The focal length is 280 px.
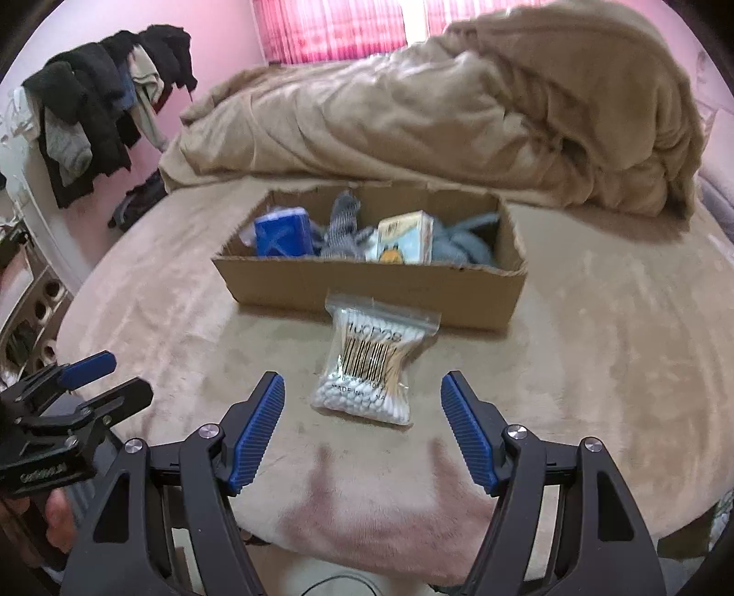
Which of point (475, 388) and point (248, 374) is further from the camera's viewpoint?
point (248, 374)

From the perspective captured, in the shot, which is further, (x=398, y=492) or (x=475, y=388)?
(x=475, y=388)

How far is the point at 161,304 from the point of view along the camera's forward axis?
29.4cm

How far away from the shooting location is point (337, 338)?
0.196 metres

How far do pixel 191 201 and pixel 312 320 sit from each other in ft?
1.579

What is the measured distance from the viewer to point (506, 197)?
0.361m

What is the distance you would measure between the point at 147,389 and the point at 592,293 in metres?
0.395

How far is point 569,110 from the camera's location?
0.255m

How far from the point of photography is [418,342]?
0.201 metres

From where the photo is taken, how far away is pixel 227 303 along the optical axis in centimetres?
27.7

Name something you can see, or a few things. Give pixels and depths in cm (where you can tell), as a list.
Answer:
- blue packet (282, 236): 22.8 cm
- rack (92, 115)
- small yellow-white carton (406, 239): 21.4 cm
- open cardboard box (367, 284): 20.3 cm

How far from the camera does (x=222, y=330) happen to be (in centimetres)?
25.4

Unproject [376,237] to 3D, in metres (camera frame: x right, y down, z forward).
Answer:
(0.012, -0.056, 0.247)

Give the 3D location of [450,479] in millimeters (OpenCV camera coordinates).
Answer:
(59, 120, 156)

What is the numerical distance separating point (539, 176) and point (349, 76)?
0.430 m

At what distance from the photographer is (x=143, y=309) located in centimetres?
29.5

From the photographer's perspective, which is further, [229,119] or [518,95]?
[229,119]

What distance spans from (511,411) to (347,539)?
0.489 ft
